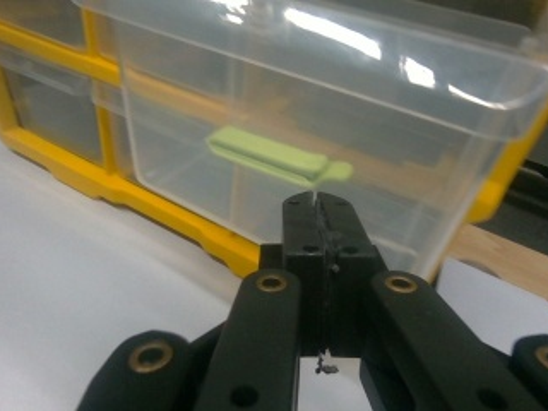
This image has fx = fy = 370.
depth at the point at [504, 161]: 15.6 cm
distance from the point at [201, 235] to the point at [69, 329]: 10.1 cm
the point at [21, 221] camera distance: 28.7 cm
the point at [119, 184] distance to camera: 30.0 cm
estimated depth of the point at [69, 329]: 22.3 cm
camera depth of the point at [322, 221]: 9.8 cm
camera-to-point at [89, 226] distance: 29.3 cm
